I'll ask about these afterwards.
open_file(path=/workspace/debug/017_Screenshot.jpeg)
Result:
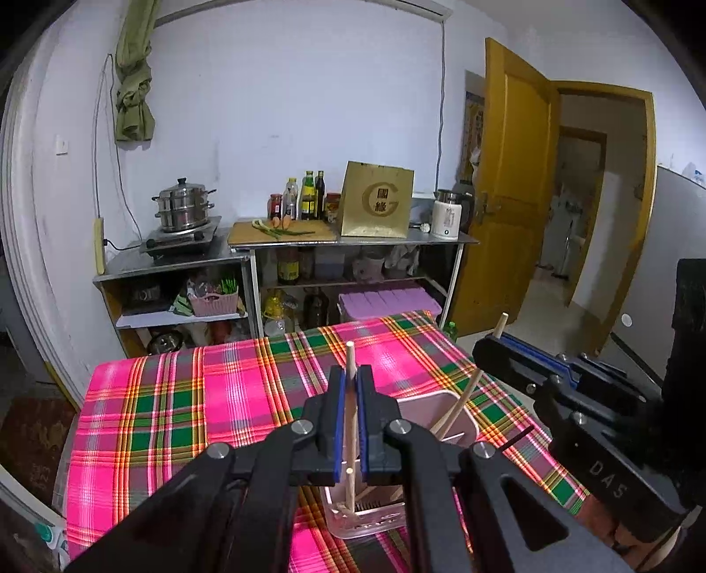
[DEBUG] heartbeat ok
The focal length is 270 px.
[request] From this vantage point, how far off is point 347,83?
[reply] 111 cm.
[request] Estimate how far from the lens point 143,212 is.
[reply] 110 cm.
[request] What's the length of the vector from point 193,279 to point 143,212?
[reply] 60 cm.
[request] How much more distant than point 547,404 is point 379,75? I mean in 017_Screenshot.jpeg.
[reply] 103 cm.
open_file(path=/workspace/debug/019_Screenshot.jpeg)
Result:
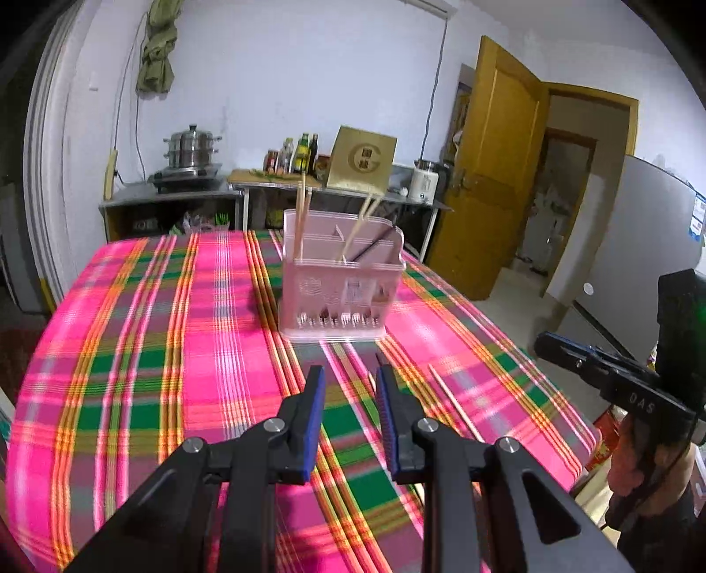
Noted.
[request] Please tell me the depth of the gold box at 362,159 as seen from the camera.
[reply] 114 cm.
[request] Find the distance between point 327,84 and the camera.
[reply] 121 cm.
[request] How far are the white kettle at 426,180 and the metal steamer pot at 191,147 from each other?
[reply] 118 cm.
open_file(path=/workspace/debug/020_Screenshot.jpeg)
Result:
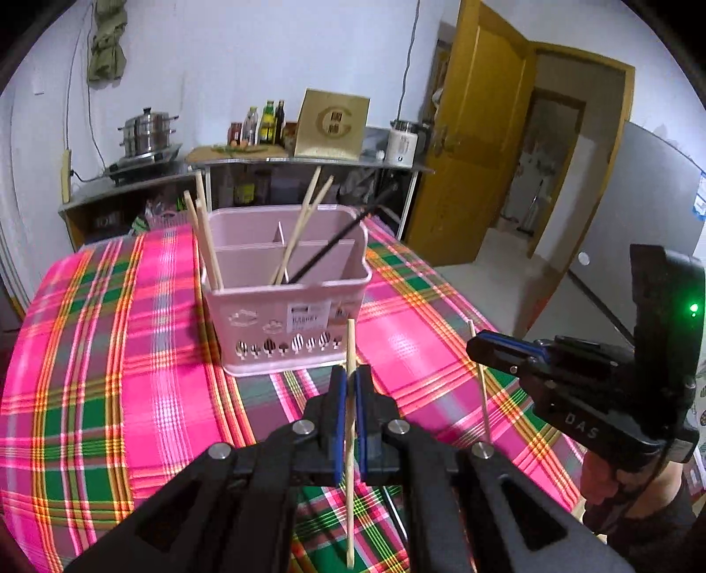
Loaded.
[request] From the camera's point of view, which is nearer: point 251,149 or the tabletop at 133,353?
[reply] The tabletop at 133,353.
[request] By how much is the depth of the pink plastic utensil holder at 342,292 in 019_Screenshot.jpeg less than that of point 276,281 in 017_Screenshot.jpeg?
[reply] 110 cm.
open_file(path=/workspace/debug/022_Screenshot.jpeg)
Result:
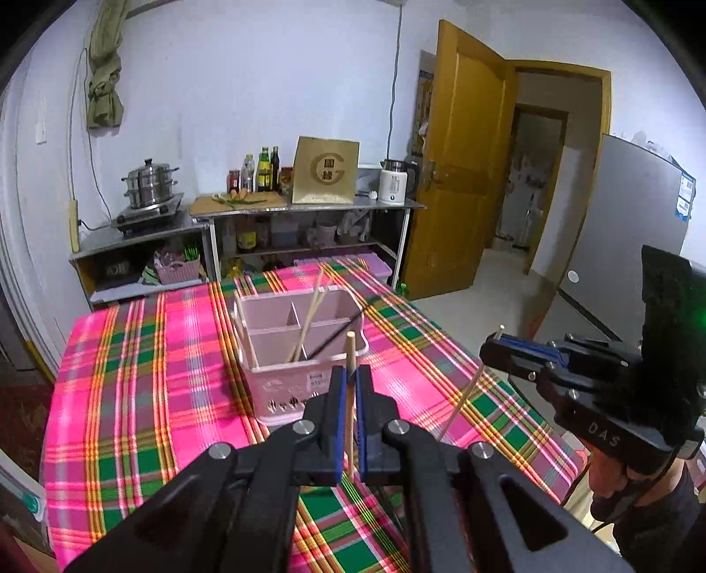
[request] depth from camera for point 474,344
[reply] 157 cm.
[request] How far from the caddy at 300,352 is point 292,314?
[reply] 6 cm.
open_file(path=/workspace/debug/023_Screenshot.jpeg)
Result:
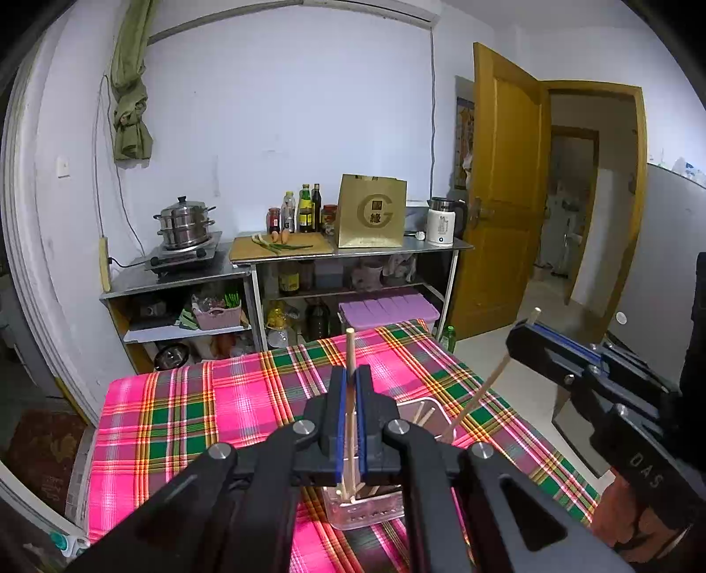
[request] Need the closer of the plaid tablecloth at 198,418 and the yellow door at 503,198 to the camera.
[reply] The plaid tablecloth.
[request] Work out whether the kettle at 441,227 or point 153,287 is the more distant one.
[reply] The kettle at 441,227.
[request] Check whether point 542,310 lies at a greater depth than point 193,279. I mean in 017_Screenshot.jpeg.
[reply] Yes.
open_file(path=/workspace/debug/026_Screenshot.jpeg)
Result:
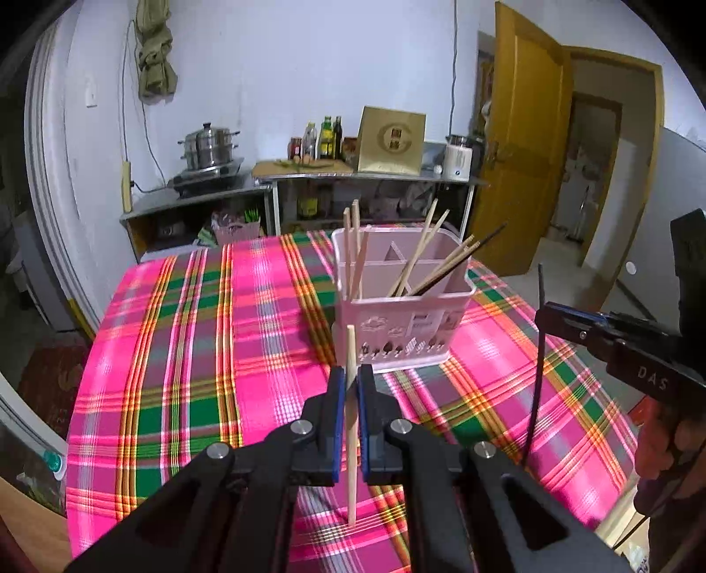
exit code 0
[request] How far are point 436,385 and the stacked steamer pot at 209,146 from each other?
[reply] 126 cm.
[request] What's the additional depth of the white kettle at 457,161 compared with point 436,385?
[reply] 84 cm.
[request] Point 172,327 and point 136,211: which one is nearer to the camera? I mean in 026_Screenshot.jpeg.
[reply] Point 172,327.
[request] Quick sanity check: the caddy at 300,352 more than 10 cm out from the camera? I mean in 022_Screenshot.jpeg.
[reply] Yes.
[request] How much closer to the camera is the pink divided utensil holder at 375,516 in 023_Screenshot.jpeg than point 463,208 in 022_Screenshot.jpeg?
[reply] 139 cm.
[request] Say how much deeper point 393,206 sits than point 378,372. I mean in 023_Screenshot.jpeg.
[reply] 57 cm.
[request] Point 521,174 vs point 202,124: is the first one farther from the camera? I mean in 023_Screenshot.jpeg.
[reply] Yes.
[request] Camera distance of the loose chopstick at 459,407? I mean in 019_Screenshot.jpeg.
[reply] 29 cm.
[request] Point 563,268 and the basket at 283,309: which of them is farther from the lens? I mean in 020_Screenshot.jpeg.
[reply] Point 563,268.
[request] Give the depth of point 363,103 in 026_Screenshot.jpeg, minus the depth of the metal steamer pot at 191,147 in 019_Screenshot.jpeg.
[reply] 29 cm.
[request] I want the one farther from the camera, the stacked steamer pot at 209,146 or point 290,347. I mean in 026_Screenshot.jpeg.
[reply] The stacked steamer pot at 209,146.
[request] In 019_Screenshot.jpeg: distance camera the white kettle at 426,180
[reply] 128 cm.
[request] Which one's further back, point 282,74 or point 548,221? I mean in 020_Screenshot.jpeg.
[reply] Point 548,221.
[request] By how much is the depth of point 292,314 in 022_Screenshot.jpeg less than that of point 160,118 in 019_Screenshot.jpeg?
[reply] 64 cm.
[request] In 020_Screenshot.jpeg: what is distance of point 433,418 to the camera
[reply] 26 cm.
